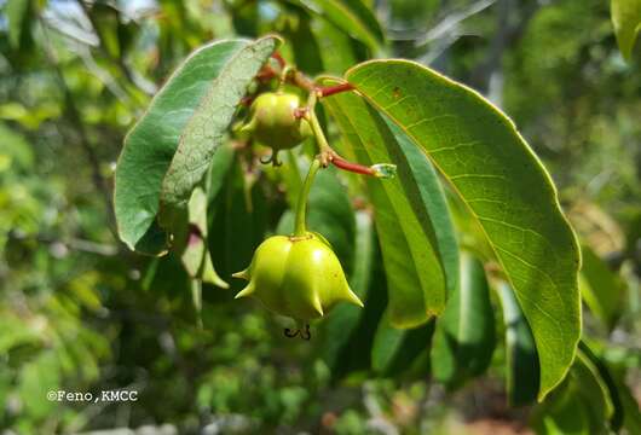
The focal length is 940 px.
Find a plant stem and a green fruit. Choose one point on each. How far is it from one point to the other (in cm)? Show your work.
Plant stem: at (304, 199), depth ~ 15.6 cm
Green fruit: at (296, 277), depth ~ 14.8 cm
Gap across the image ~ 1.2 cm
Depth gap = 15.6 - 14.8 = 0.8 cm
Total distance = sqrt(gap across the image**2 + depth gap**2) = sqrt(1.2**2 + 0.8**2) = 1.4 cm
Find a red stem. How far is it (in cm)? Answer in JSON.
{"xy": [352, 166], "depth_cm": 15.5}
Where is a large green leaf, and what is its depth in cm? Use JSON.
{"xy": [491, 193], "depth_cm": 14.5}
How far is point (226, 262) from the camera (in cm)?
20.2
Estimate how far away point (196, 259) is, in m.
0.178
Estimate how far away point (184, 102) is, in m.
0.158
